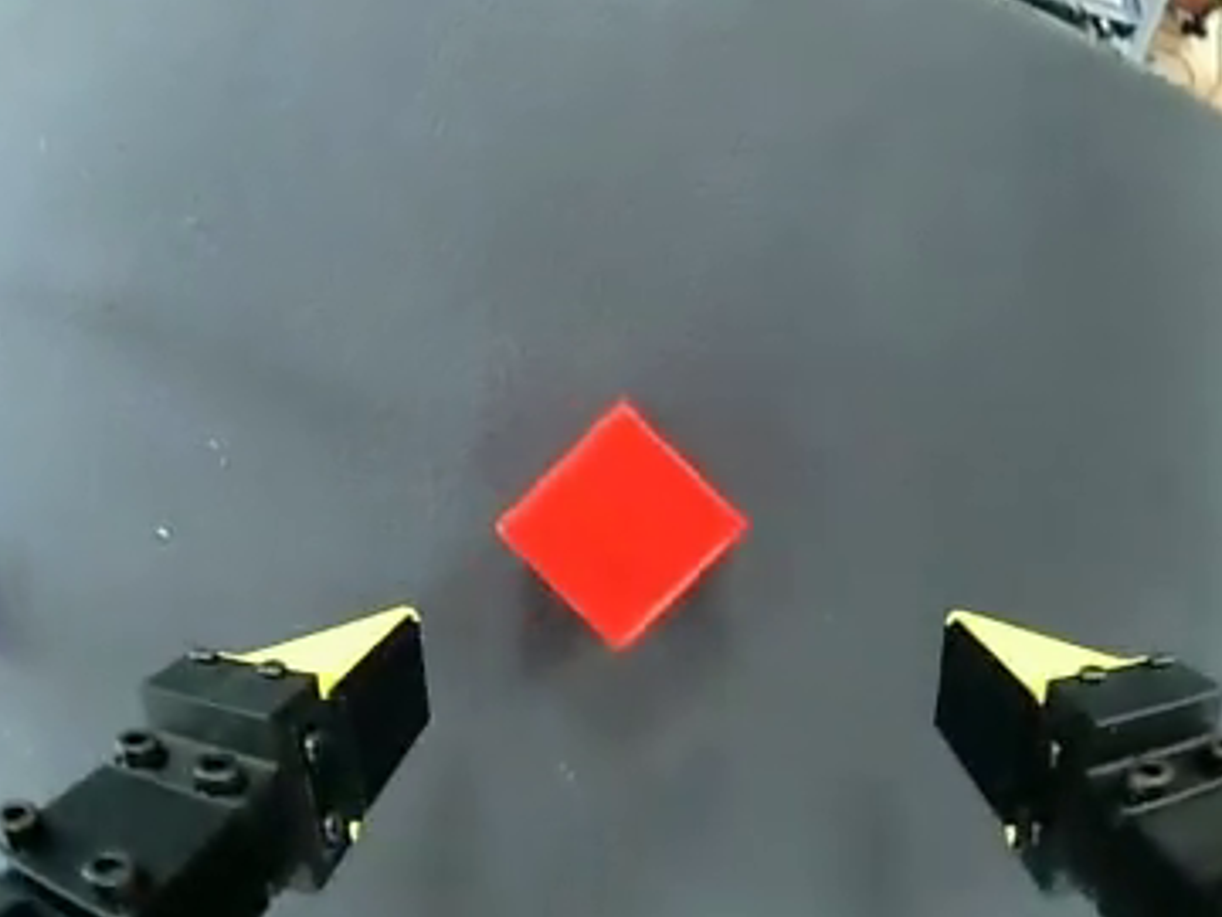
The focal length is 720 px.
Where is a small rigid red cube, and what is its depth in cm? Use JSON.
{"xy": [619, 524], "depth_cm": 11.3}
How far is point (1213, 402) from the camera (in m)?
0.15
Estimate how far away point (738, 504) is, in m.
0.14
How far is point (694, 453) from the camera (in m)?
0.14
